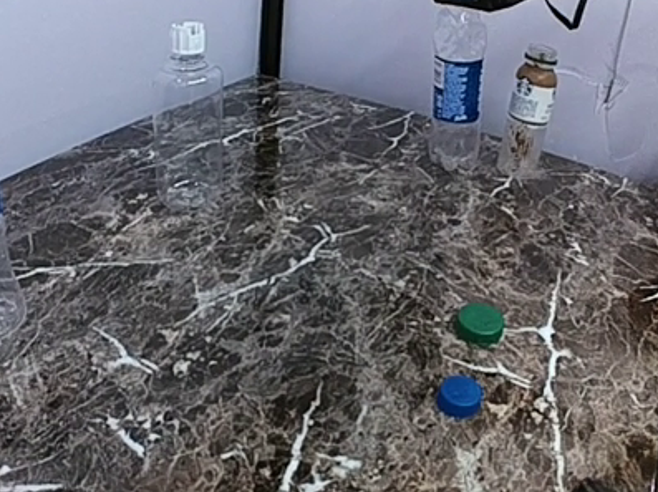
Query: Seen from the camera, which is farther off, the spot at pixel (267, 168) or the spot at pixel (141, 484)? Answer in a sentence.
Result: The spot at pixel (267, 168) is further away.
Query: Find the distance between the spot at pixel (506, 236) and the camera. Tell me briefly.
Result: Somewhere near 57.2 cm.
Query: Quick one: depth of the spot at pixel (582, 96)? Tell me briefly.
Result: Looks like 80.1 cm.
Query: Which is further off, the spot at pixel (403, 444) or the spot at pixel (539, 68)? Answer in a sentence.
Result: My answer is the spot at pixel (539, 68).
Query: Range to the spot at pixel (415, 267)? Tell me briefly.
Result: Close to 51.2 cm.
